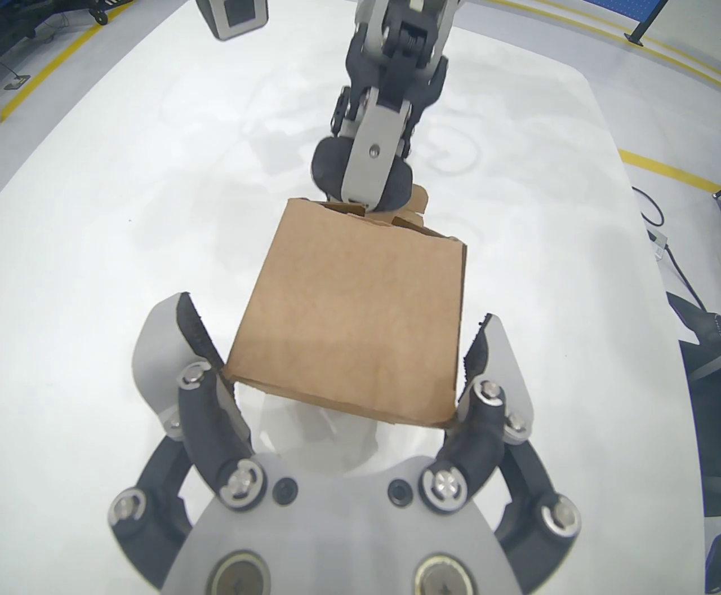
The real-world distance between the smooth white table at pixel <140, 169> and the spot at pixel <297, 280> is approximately 220mm.
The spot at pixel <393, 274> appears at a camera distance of 108mm.
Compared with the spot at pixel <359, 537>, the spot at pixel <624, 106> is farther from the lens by 1372mm.
